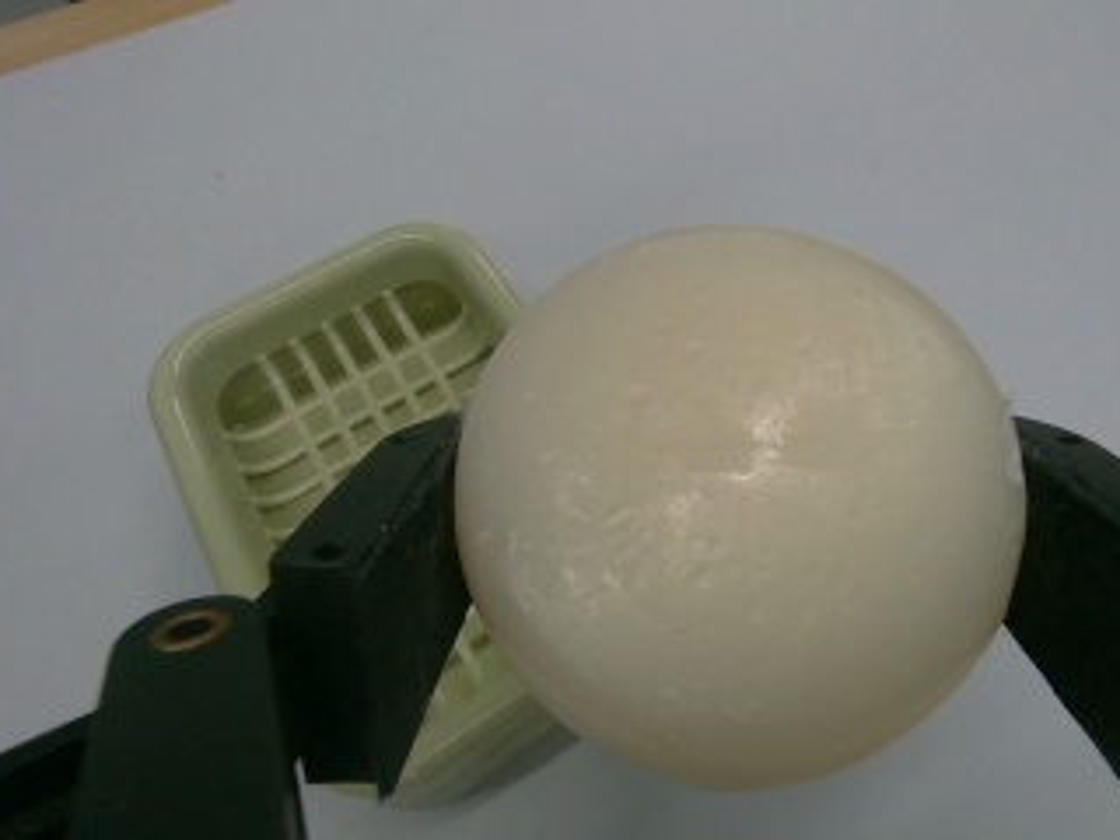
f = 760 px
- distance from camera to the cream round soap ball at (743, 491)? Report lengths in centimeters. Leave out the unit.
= 7.1
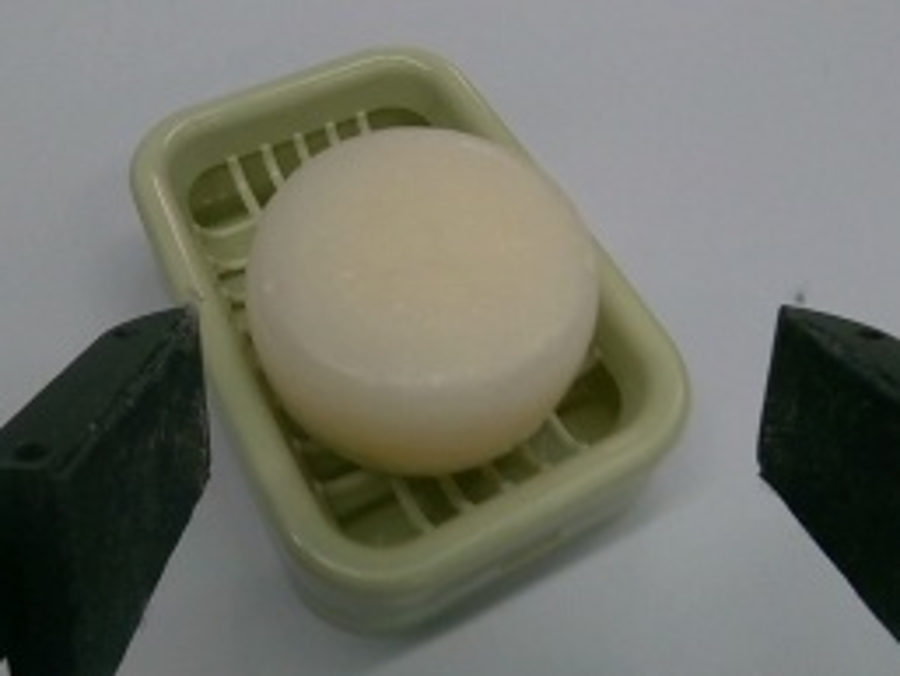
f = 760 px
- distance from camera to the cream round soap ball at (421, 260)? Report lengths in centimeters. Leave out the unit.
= 13.9
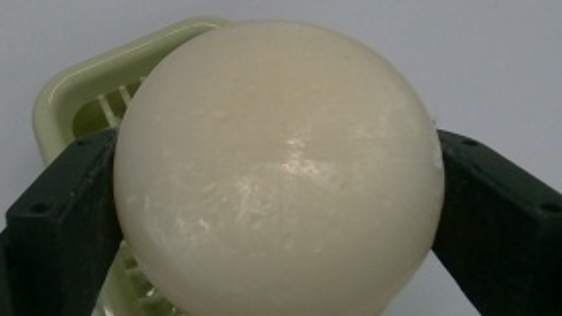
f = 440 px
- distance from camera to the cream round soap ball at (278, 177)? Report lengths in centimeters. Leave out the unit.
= 7.1
